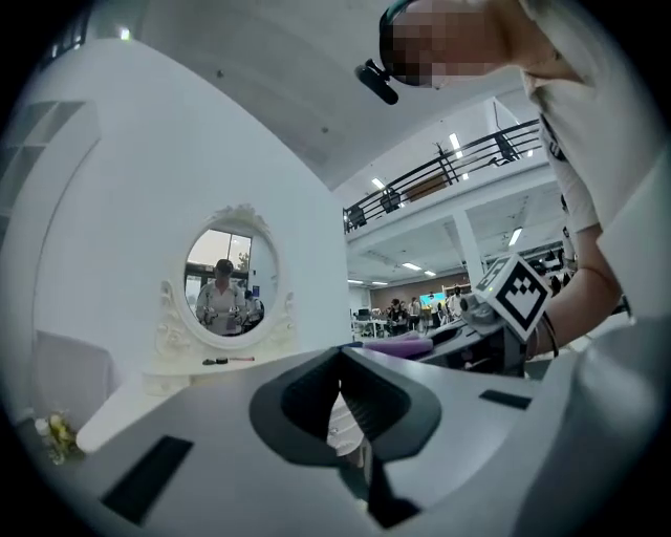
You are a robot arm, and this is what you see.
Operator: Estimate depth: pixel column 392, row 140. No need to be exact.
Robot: 315 cm
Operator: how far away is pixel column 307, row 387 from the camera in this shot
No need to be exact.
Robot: 7 cm
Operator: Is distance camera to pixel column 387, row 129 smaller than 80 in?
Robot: no
